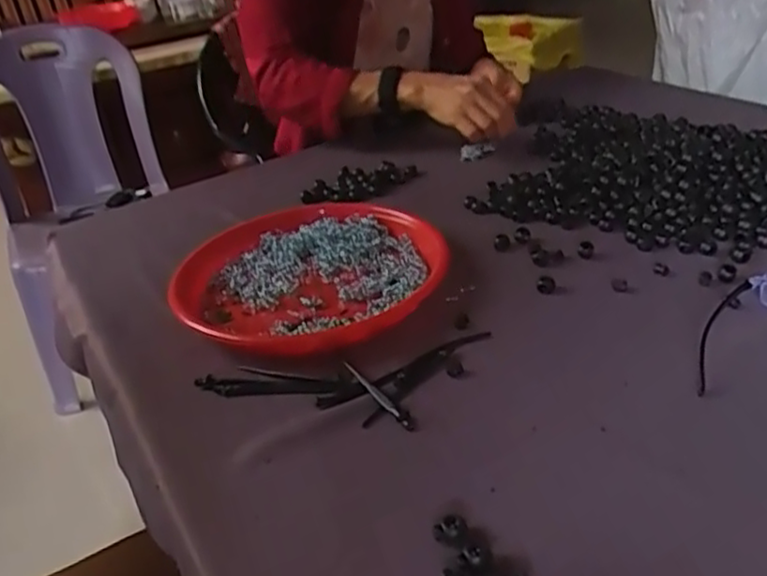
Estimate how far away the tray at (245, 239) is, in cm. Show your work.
Opposite edges: (171, 311), (447, 244)
Physical size ≈ 26.8 cm
Apparent size = √((447 - 171)² + (311 - 244)²) = 284 px
Focal length ≈ 700 px
Distance = focal length · physical size / apparent size = 700 · 26.8 / 284 = 66.1 cm
